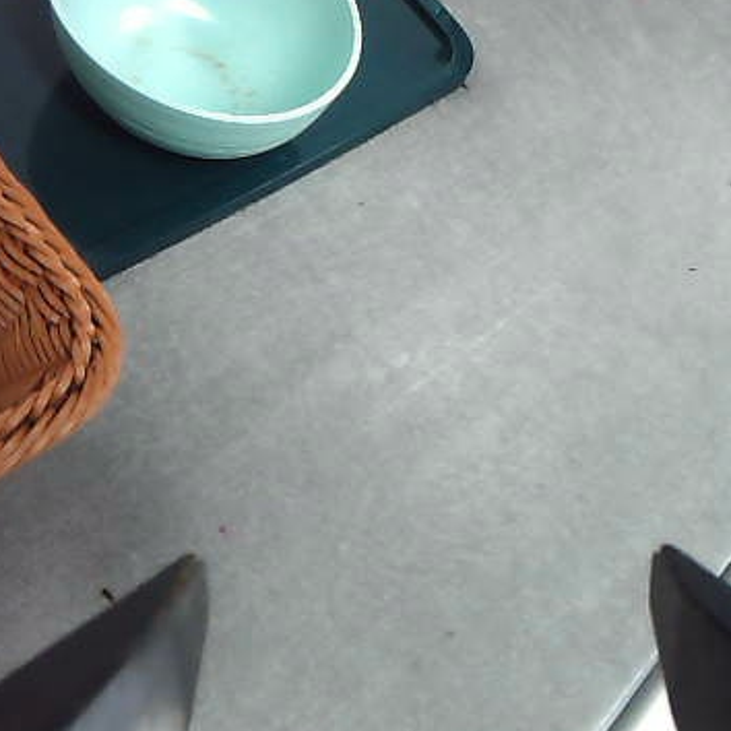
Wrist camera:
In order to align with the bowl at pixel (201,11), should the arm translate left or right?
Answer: I'm going with left.
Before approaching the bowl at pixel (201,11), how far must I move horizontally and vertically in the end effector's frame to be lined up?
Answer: Go 10.5 cm to the left and 6.7 cm up.
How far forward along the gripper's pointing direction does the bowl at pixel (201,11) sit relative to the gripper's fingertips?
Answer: 34.5 cm in the pointing direction.
